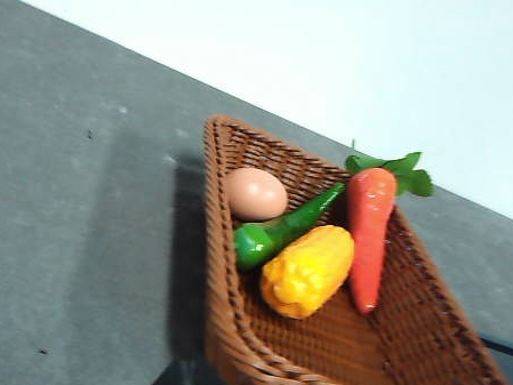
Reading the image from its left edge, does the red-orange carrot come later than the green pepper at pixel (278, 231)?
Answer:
yes
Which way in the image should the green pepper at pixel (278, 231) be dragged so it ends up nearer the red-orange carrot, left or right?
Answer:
right
